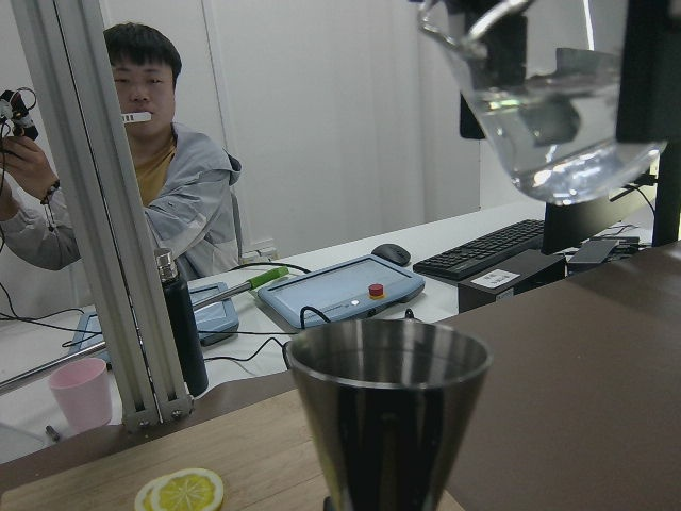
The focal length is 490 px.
What's the distance to pixel (145, 474) from the camera position? Roughly is fine. -> 44 centimetres
Would you say pixel (386, 421) or pixel (72, 170) is farther from the camera? -> pixel (72, 170)
Depth-wise, which is further back, pixel (617, 487) or pixel (169, 440)? -> pixel (169, 440)
Which object lies further away from the lens, pixel (445, 280) or pixel (53, 471)? -> pixel (445, 280)
